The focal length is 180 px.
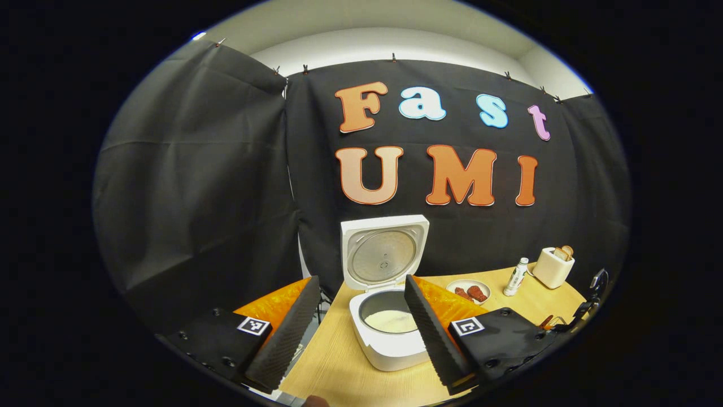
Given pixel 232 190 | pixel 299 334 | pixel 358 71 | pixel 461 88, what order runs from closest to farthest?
pixel 299 334 < pixel 232 190 < pixel 461 88 < pixel 358 71

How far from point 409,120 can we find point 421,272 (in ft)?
2.869

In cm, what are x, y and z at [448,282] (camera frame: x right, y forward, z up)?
(39.8, 68.5, -39.4)

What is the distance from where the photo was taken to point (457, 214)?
0.774m

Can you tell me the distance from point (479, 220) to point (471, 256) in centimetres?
22.5

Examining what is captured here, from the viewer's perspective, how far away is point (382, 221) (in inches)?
17.00

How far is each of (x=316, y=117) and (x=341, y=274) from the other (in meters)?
1.075

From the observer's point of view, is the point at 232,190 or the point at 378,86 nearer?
the point at 232,190

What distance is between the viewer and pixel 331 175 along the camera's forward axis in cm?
93.0

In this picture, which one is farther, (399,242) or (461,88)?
(461,88)

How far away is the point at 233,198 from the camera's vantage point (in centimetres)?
58.4

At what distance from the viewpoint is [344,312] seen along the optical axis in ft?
1.795

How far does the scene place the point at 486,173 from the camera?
700 millimetres

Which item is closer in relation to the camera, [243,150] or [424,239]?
[424,239]

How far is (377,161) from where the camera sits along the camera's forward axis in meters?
0.832

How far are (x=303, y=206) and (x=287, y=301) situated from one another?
0.921 meters

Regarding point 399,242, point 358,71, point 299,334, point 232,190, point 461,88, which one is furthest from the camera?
point 358,71

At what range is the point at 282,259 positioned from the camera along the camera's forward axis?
2.742 ft

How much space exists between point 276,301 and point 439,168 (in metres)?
0.828

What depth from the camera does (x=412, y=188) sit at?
812 millimetres

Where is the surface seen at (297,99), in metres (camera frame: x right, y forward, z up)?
(-0.386, 0.861, 0.733)

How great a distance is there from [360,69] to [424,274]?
1.365 meters

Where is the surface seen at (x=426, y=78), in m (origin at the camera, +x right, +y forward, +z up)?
(0.351, 0.686, 0.778)
